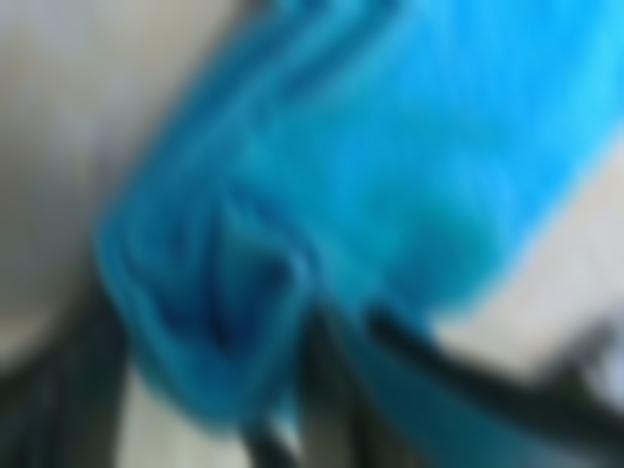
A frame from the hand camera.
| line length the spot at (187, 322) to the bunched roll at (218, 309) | 0.6 cm |
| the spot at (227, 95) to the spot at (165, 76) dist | 1.3 cm |
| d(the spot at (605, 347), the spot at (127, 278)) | 52.4 cm |
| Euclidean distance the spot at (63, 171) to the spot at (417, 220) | 9.7 cm |
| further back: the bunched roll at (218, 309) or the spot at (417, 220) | the spot at (417, 220) |
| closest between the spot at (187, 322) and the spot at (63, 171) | the spot at (63, 171) |
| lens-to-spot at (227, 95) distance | 13.4 cm |
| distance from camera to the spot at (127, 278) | 13.3 cm |
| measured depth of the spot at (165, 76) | 12.6 cm |
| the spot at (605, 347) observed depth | 58.9 cm |
